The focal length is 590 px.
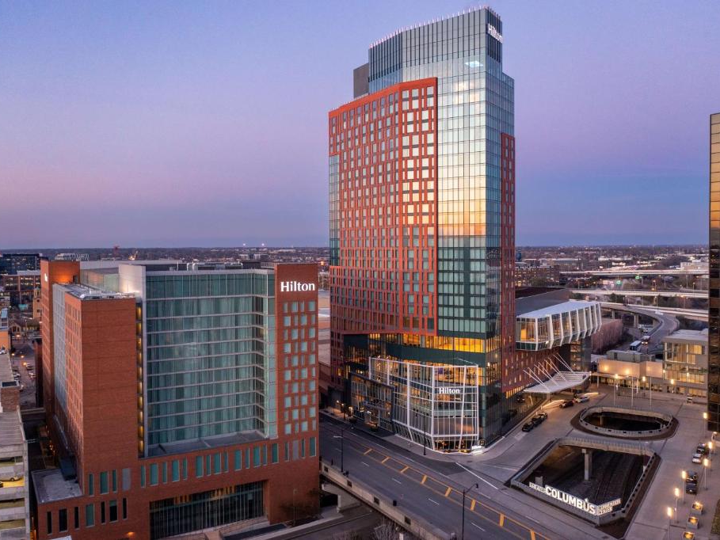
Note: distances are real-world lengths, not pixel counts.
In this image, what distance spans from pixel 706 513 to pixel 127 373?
76718mm

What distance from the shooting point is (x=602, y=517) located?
73.7 m

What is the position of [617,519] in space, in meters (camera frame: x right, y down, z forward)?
(32.68, 31.75, 74.71)

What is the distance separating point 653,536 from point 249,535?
51.0 meters

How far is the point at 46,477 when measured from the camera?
78.5 meters

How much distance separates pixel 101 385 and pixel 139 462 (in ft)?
36.8

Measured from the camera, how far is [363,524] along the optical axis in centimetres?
7944

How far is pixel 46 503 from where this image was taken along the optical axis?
69824 millimetres

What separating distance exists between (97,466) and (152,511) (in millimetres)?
10644

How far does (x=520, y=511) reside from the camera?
251 feet

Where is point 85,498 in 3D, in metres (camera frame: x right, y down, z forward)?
(-33.76, 28.06, 71.79)

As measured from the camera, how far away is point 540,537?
2727 inches

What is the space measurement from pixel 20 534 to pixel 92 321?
25432 millimetres

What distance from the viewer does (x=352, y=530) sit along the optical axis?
255 ft

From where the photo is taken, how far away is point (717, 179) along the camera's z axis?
7824 centimetres

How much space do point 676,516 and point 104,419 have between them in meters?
73.7

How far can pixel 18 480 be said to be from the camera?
69430 mm

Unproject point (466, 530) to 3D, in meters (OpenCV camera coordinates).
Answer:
(12.89, 31.52, 70.89)
